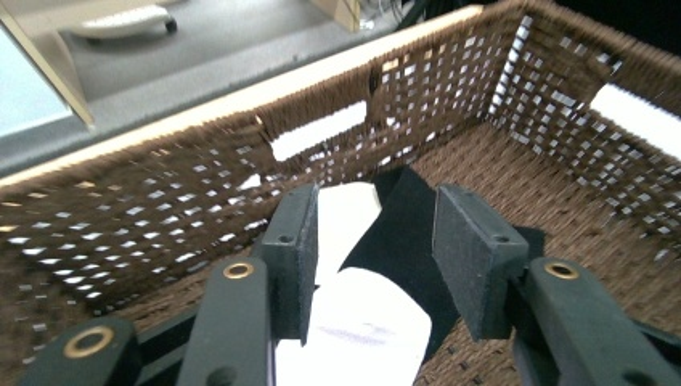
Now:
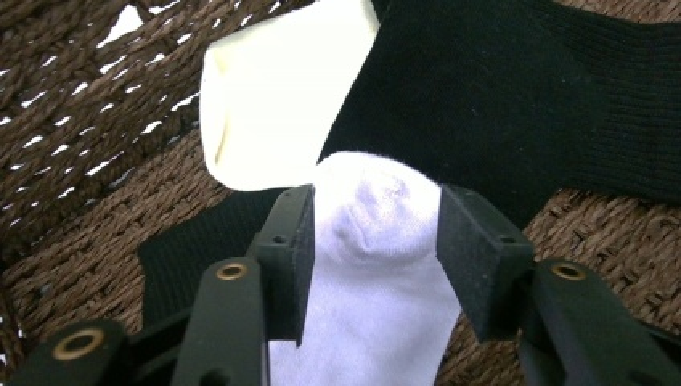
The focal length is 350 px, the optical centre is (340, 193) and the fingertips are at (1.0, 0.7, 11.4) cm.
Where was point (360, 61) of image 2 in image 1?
[371, 221]
